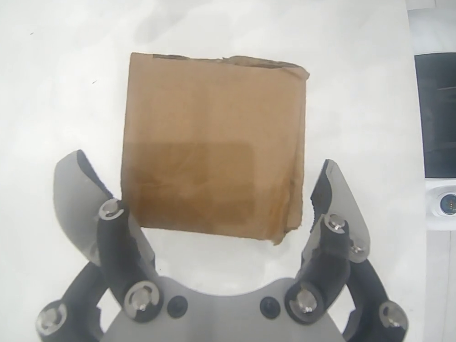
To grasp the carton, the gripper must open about 0.083 m.
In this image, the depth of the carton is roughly 0.098 m.
